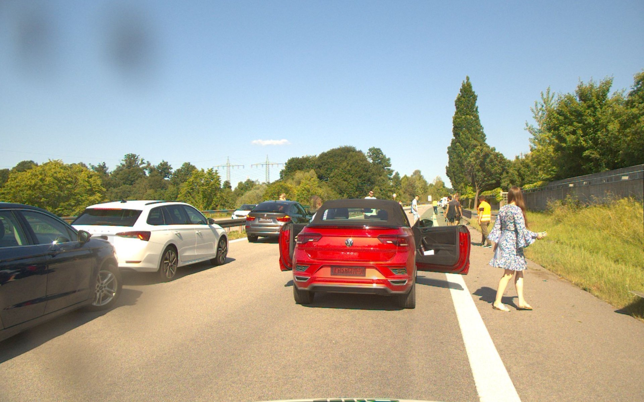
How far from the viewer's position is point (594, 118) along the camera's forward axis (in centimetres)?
2812

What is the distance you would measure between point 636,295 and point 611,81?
76.8 feet

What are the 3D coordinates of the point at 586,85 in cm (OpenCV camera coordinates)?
(1376, -569, 2876)

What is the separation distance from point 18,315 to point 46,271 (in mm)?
500

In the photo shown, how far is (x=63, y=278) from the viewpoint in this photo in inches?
243

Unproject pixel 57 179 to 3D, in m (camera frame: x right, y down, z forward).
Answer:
(-22.00, -1.44, 44.14)

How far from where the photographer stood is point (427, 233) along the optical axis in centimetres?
954

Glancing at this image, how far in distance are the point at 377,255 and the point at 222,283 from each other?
384 centimetres

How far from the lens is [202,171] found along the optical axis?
75598mm

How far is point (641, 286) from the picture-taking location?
8684 millimetres

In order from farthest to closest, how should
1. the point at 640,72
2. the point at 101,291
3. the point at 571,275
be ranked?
the point at 640,72 → the point at 571,275 → the point at 101,291

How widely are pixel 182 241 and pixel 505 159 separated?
47188 millimetres

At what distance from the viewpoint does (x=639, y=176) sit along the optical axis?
63.7 feet

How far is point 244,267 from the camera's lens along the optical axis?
12398mm

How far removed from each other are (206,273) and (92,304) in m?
3.99

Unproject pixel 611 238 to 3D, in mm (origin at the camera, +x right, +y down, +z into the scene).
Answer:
(9184, 1257, 17485)

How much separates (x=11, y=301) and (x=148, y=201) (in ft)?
16.3

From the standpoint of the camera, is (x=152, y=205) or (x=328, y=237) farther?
(x=152, y=205)

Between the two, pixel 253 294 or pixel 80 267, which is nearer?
pixel 80 267

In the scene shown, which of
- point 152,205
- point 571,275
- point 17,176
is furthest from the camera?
point 17,176

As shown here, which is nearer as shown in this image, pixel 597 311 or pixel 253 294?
pixel 597 311

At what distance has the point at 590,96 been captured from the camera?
28.2m

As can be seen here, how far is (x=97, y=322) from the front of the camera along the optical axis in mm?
6668
